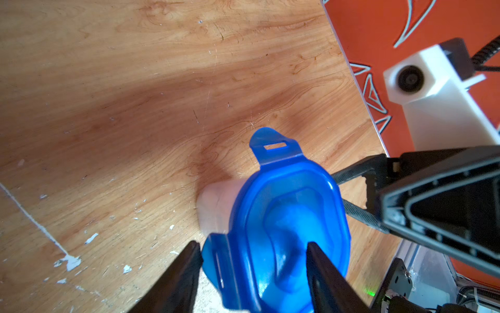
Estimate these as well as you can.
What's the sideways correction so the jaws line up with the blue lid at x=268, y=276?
From here, 0.8 cm to the right.

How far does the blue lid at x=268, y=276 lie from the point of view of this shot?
I'd estimate 8.7 cm.

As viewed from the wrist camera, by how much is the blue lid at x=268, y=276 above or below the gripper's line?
You need 0.3 cm down.

